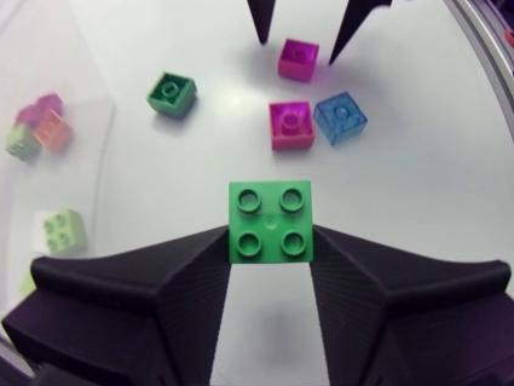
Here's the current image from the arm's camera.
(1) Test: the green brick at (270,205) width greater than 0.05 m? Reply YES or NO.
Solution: NO
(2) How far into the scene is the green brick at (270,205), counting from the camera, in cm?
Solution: ~10.0 cm
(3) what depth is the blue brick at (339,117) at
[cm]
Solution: ~20.9 cm
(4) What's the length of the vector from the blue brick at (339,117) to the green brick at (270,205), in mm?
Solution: ~130 mm
